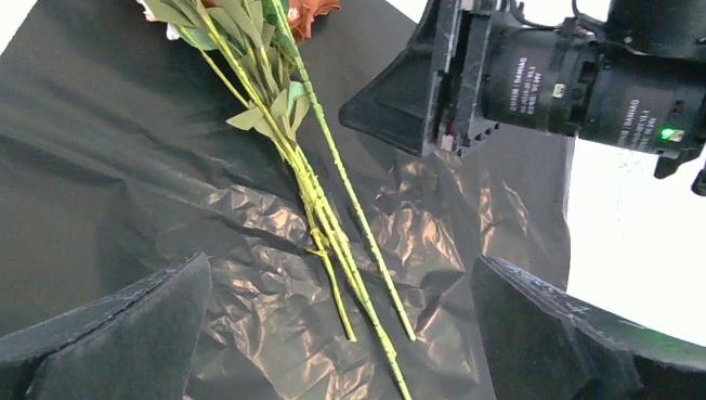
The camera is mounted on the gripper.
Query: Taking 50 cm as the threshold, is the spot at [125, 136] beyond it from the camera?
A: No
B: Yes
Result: A
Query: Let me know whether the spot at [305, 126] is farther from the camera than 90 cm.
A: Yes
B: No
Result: B
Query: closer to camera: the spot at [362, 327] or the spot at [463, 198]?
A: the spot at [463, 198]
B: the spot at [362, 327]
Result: B
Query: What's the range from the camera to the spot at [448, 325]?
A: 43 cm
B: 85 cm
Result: A
